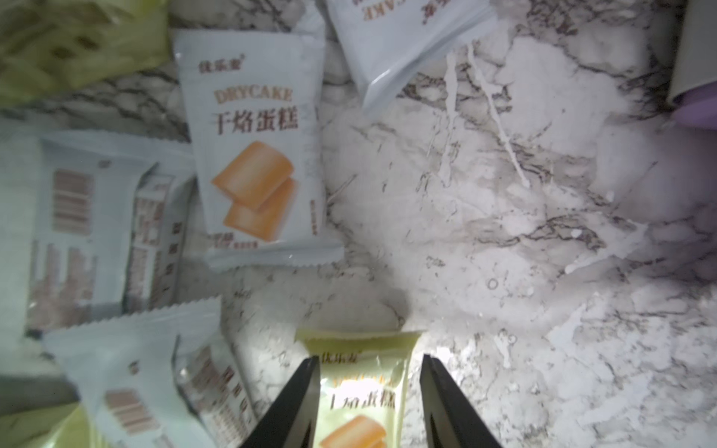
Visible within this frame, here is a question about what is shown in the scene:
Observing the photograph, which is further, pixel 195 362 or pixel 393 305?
pixel 393 305

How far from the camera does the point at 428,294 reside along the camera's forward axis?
119 mm

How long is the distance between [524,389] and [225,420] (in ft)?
0.47

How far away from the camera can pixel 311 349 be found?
0.10m

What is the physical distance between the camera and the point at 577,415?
137 millimetres

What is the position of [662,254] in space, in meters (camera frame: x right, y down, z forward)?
(0.153, 0.013, 0.129)

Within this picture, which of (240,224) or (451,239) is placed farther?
(451,239)

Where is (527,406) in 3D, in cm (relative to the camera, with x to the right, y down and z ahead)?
(8.5, 8.8, 13.3)

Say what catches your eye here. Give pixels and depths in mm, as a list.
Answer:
- yellow-green packet [360, 396]: 104 mm

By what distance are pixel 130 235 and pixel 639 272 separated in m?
0.23

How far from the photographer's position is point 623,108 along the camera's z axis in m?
0.12

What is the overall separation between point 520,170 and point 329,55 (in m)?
0.10

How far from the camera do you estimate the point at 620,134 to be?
11.8cm

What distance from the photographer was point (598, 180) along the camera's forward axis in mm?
120

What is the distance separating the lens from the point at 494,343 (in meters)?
0.13

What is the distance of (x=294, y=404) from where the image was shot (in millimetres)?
69

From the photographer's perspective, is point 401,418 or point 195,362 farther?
point 401,418
